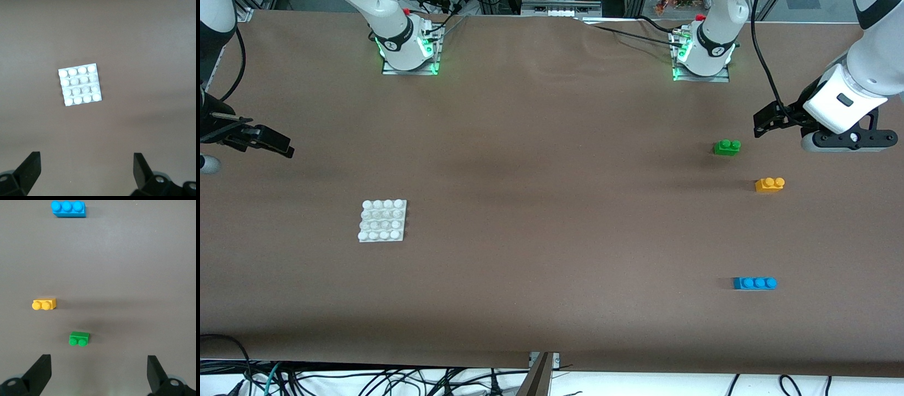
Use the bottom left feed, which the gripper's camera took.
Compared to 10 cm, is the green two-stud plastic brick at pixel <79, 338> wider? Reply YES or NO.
NO

